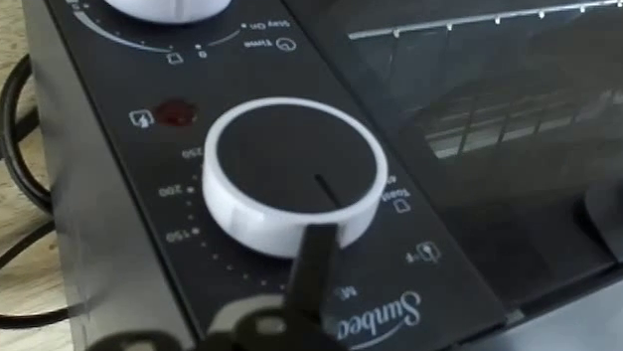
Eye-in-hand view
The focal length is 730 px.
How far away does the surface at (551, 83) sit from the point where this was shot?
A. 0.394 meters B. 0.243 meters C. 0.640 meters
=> B
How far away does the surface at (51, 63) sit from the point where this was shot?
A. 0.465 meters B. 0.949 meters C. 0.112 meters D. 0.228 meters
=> D
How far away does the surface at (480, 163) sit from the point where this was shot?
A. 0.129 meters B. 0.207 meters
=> B
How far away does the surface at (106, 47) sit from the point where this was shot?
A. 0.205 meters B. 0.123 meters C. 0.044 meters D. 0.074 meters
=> A
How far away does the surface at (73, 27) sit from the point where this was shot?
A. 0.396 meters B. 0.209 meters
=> B
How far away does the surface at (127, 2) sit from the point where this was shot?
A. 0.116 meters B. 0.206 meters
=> B
